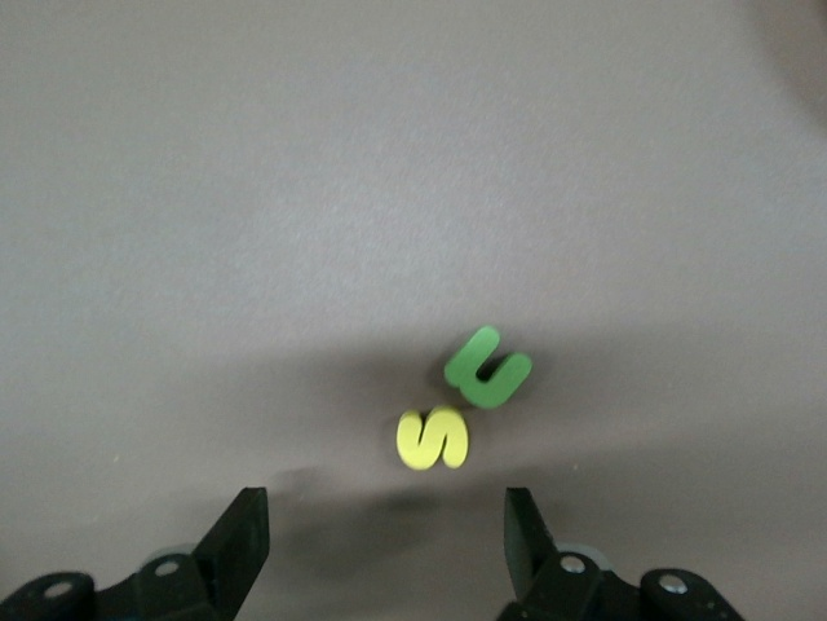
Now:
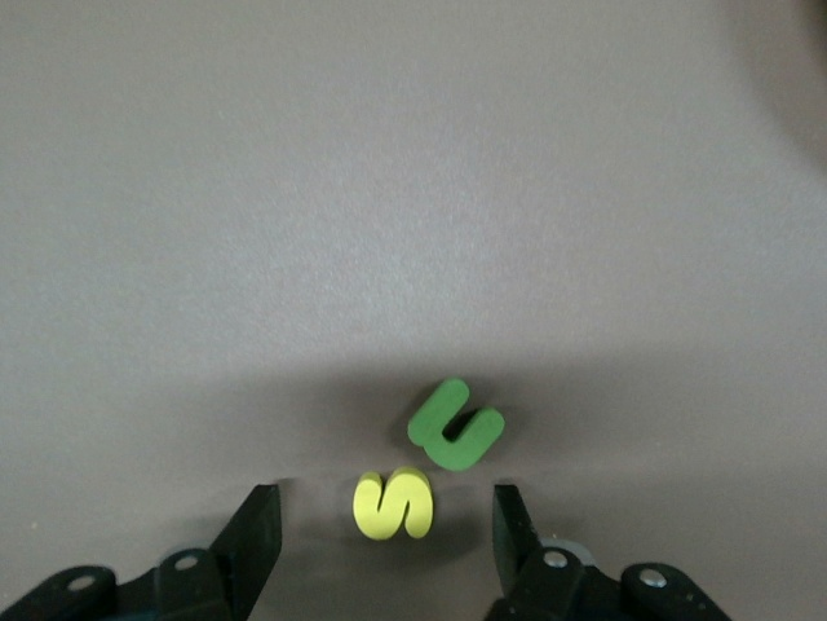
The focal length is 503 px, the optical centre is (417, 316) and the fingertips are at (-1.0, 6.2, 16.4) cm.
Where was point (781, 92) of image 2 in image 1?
[791, 55]
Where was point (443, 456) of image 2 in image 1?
[477, 395]
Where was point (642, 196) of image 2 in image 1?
[658, 157]
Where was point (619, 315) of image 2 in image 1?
[635, 268]
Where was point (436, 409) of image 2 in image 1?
[469, 353]
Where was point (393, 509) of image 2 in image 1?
[432, 442]
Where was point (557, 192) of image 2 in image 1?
[579, 154]
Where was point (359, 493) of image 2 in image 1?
[401, 428]
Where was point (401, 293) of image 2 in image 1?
[434, 251]
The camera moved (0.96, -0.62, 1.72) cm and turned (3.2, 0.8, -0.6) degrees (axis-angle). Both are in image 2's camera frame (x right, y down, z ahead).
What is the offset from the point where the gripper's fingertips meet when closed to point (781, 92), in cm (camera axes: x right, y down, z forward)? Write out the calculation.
Same point in image 1: (791, 55)
Lens distortion: small
With the camera's turn undone = (791, 55) rotated by (-3.2, -0.8, 0.6) degrees = (773, 96)
Disparity in x = 773 - 781 = -8 px, too small to triangulate
Depth by eye ≈ 16.8 cm
Right of the camera ≈ 12.3 cm
Down from the camera ≈ -7.6 cm
Offset = (right, down, depth) - fingertips = (12.3, -7.6, 16.8) - (-1.0, 6.2, 16.4) = (13.3, -13.8, 0.4) cm
Would the fingertips close on that exact spot? no
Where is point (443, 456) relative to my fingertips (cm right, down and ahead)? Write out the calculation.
Same point in image 1: (477, 395)
Lens distortion: small
With the camera's turn undone = (477, 395) rotated by (-3.2, -0.8, 0.6) degrees = (469, 425)
Disparity in y = 425 - 456 = -31 px
Pixels from centre = 425 - 316 = 109 px
Depth = (focal length · move down - pixels from centre · move ahead) / disparity = (503 · (-0.62) - 109 · 1.72) / (-31) = (-311.86 - 187.48) / (-31) = -499.34 / (-31) = 16.1 cm
Right of the camera = (x - centre x) · depth / focal length = (443 - 417) · 16.1 / 503 = 0.8 cm
Down from the camera = (y - centre y) · depth / focal length = (456 - 316) · 16.1 / 503 = 4.5 cm
Offset = (right, down, depth) - fingertips = (0.8, 4.5, 16.1) - (-1.0, 6.2, 16.4) = (1.8, -1.7, -0.3) cm
Would the fingertips close on that exact spot? maybe
